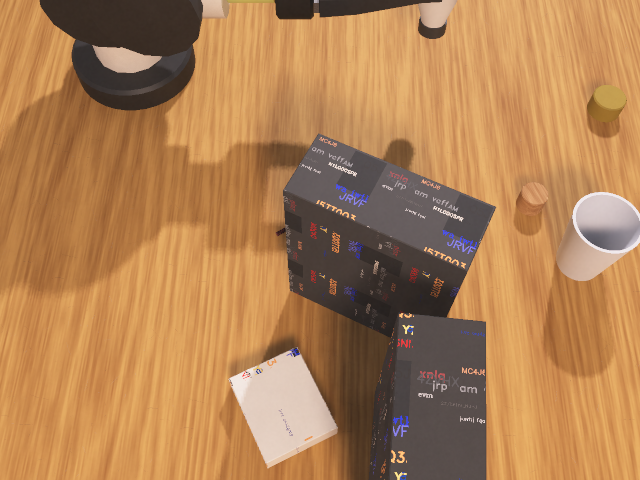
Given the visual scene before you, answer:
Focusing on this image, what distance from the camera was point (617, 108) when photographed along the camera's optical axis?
802 mm

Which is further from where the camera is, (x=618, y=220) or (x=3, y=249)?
(x=3, y=249)

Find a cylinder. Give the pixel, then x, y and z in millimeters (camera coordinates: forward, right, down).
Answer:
(532,199), at (744, 227, -43)

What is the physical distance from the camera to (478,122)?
0.82 metres

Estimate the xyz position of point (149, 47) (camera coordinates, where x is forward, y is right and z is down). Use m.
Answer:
(0.714, -0.175, -0.198)

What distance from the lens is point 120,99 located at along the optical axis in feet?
2.63

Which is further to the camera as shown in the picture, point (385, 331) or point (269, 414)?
point (385, 331)

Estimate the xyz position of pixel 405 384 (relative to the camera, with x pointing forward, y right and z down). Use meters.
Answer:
(0.463, 0.057, 0.096)

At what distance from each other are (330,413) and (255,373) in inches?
3.11

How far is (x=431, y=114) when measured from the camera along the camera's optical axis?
82.6 centimetres

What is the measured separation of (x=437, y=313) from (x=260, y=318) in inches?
7.62

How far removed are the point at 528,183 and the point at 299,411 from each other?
0.35 meters

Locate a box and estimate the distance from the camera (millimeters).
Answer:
[283, 406], 636 millimeters

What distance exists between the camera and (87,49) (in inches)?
32.37

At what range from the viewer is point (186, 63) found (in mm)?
818

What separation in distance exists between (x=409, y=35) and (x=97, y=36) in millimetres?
383

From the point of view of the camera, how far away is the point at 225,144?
80.3 cm

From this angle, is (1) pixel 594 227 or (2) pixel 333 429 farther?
(1) pixel 594 227

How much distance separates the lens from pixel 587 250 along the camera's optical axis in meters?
0.66
